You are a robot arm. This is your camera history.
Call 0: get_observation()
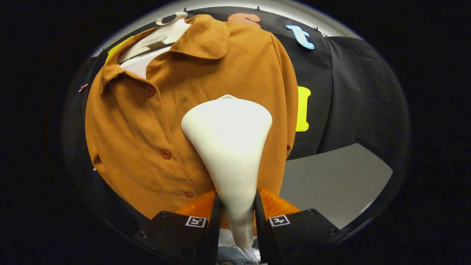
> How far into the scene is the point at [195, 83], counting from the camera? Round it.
5 inches
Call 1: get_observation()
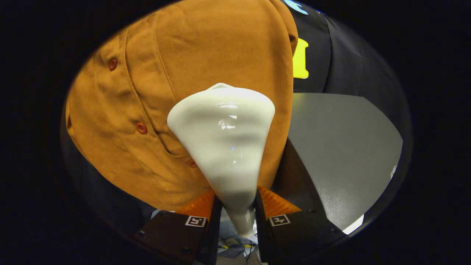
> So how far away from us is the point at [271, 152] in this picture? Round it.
6 inches
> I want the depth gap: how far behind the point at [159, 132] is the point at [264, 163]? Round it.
2 inches
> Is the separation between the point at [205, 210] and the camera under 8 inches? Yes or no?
yes
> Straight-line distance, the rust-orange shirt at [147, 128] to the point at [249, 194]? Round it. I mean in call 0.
6 inches
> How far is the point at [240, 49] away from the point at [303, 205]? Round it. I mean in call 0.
13 inches
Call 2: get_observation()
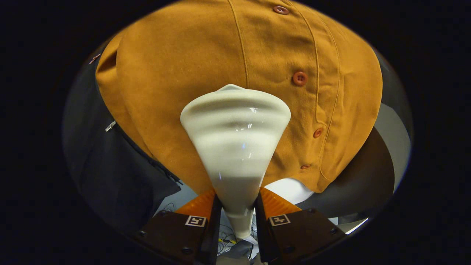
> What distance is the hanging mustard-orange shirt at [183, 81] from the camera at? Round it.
4 inches
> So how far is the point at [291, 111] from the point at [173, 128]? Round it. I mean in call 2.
5 inches
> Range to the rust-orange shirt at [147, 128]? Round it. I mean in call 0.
5 inches
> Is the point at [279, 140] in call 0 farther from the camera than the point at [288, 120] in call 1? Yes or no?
yes
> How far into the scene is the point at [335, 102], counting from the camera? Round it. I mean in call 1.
8 inches
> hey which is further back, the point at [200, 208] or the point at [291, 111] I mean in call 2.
the point at [291, 111]
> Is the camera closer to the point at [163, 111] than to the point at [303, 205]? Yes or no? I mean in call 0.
yes
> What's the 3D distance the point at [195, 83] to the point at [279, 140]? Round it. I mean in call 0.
5 inches
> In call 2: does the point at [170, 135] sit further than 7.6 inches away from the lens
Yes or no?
no
